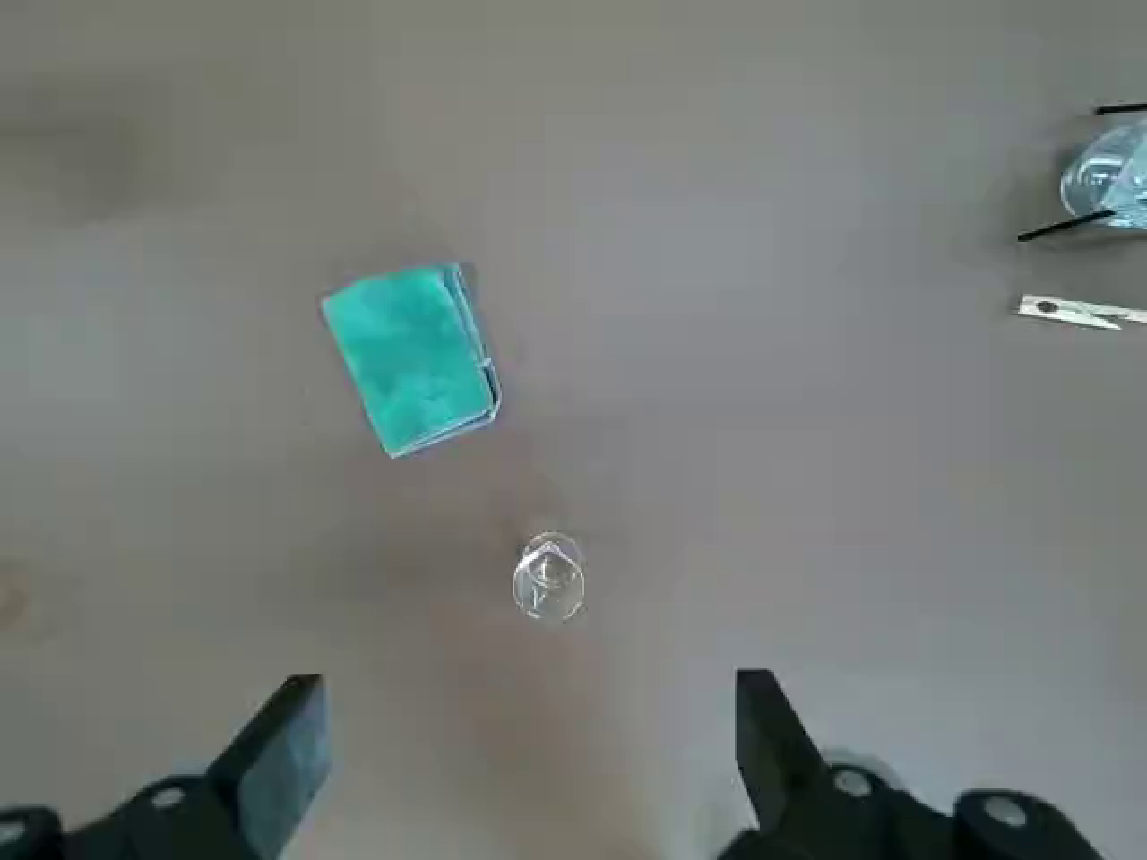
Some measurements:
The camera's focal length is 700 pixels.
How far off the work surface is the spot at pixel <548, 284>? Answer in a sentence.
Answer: Its height is 0.0 centimetres.
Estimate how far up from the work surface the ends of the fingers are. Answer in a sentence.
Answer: I'd estimate 46.3 centimetres.
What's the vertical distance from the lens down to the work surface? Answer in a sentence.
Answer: The camera is at 60.8 centimetres.
